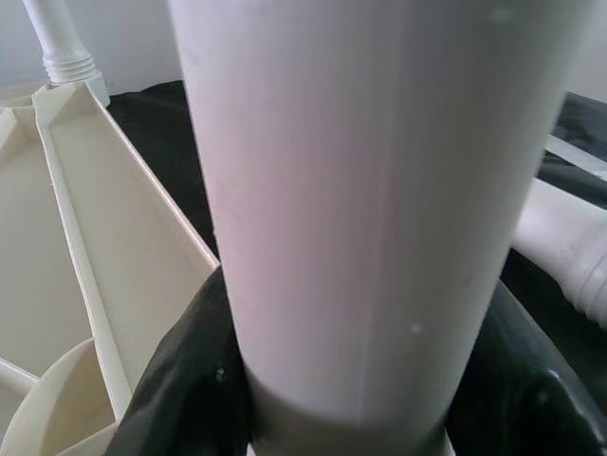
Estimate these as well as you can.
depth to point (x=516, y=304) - 6.5 cm
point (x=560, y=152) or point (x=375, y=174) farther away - point (x=560, y=152)
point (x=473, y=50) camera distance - 4.1 cm
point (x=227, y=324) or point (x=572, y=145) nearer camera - point (x=227, y=324)
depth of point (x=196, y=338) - 6.0 cm
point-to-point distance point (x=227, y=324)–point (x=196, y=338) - 0.5 cm
